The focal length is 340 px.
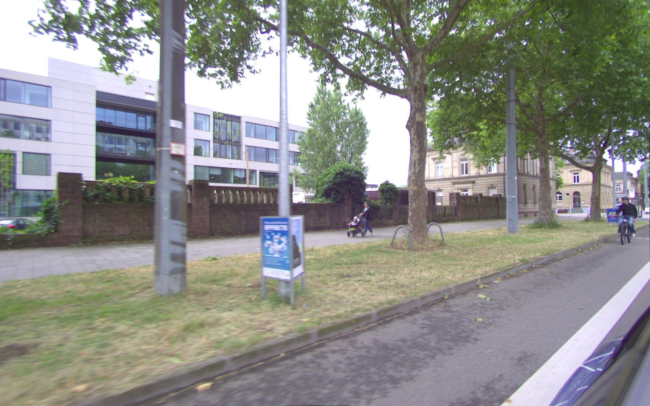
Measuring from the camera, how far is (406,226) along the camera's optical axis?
10251mm

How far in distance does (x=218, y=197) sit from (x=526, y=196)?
40052mm

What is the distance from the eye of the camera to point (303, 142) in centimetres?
3873

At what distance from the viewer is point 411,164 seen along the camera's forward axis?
11.0 metres

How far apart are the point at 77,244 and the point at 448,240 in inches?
525

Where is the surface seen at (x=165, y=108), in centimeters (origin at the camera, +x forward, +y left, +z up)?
(566, 261, 148)

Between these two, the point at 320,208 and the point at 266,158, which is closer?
the point at 320,208

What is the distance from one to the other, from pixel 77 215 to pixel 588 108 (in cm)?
2924

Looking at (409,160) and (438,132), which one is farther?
(438,132)

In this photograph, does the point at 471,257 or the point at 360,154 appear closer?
the point at 471,257

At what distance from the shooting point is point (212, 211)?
15.4 m

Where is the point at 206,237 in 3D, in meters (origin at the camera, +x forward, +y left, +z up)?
(14.67, 4.99, -1.62)

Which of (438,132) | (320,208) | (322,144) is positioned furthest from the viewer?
(322,144)

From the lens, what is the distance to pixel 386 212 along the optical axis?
2369 centimetres

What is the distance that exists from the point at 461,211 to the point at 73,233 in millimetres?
28384

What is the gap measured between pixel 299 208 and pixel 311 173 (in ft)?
59.4

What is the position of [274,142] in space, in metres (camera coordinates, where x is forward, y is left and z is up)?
(57.99, 8.07, 9.40)

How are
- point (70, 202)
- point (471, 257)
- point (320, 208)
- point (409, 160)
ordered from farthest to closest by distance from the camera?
1. point (320, 208)
2. point (70, 202)
3. point (409, 160)
4. point (471, 257)

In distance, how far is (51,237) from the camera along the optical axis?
11.5 meters

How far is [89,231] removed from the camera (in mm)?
12307

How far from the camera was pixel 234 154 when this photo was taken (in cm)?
5992

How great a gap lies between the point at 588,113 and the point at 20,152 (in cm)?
5300

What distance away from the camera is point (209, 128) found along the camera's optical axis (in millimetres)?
50649
